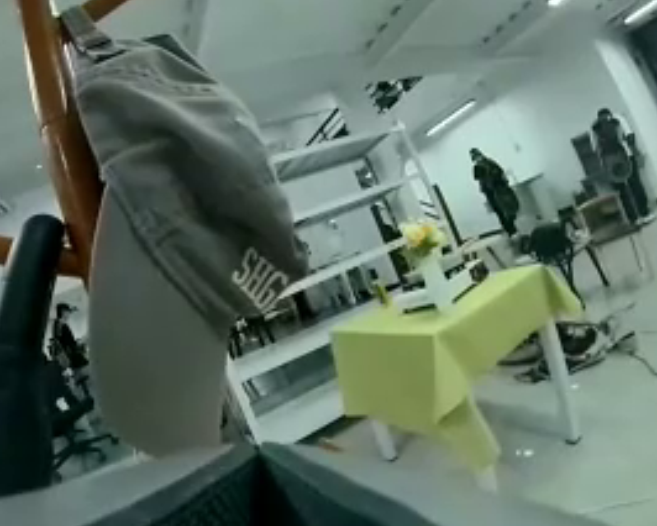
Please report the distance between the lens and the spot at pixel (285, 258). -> 19.5 cm
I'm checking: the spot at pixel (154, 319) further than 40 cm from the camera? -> nope
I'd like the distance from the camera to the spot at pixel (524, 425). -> 160.5 cm
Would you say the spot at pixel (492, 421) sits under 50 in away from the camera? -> nope
